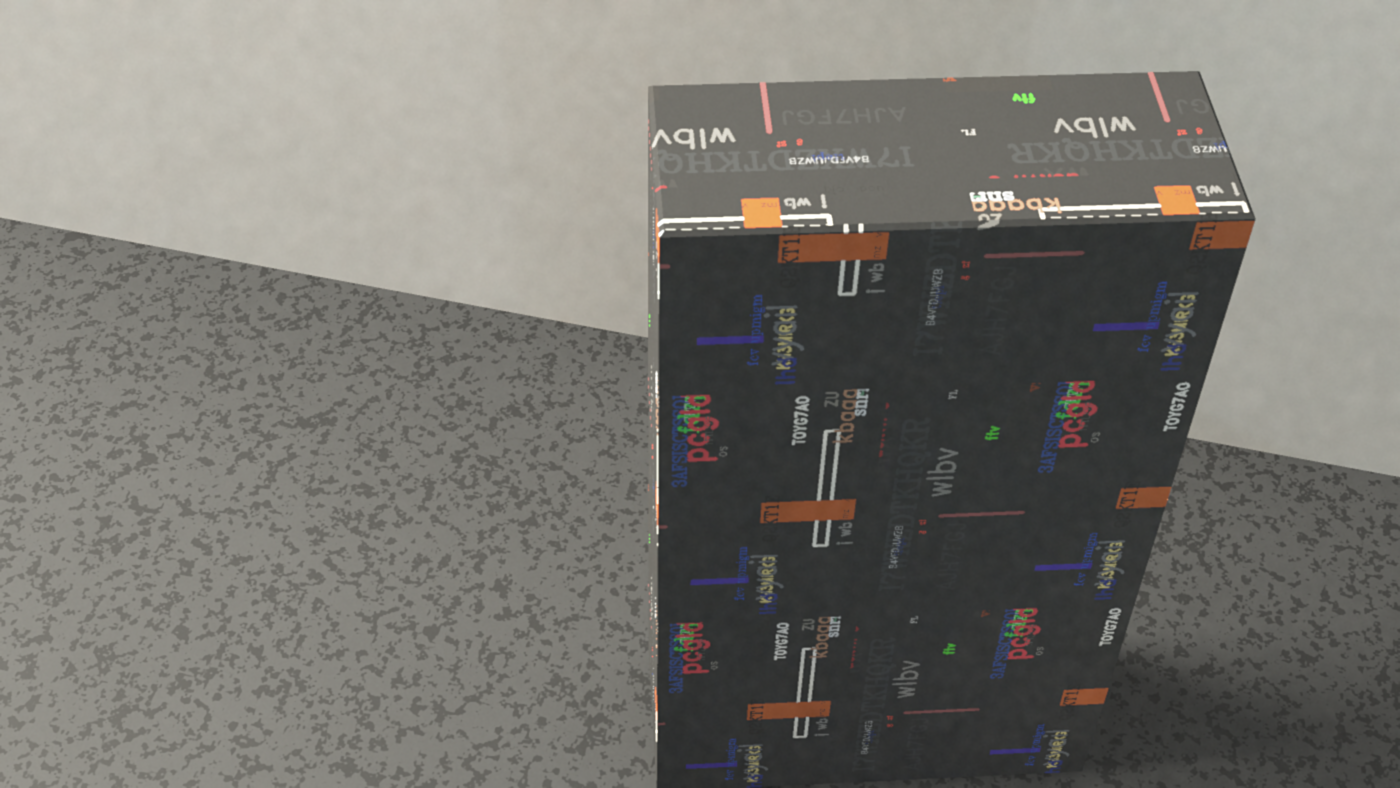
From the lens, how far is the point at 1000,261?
307 millimetres

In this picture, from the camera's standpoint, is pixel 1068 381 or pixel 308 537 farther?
pixel 308 537

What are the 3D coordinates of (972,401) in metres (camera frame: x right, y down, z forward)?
(0.047, 0.001, 0.331)

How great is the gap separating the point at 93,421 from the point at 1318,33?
30.7cm

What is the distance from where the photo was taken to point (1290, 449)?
0.487m

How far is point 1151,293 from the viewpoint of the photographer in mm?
314

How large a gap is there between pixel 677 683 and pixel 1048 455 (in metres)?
0.094

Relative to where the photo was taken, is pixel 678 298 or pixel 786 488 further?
pixel 786 488

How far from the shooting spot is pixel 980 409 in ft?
1.092

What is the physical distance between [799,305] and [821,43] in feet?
0.443

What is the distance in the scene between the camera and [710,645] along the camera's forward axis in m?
0.380

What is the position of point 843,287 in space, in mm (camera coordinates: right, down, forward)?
(23, -17, 309)

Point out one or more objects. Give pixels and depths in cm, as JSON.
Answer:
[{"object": "box", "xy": [917, 410], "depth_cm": 33.2}]

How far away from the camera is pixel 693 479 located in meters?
0.342

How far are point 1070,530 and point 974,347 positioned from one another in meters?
0.056

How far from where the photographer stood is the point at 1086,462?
346mm

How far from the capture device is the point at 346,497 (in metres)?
0.474
